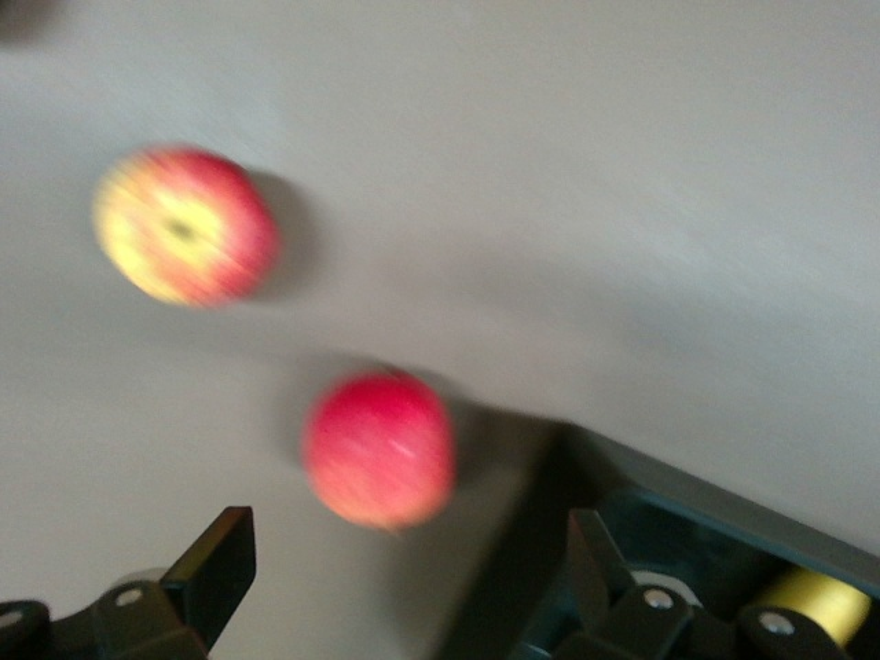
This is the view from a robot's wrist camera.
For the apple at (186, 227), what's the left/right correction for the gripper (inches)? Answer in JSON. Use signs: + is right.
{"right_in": -4.0}

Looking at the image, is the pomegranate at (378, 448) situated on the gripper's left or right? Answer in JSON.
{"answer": "left"}

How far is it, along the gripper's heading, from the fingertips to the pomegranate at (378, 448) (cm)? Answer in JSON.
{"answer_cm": 8.2}

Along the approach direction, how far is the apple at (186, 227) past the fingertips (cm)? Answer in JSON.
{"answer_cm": 7.2}

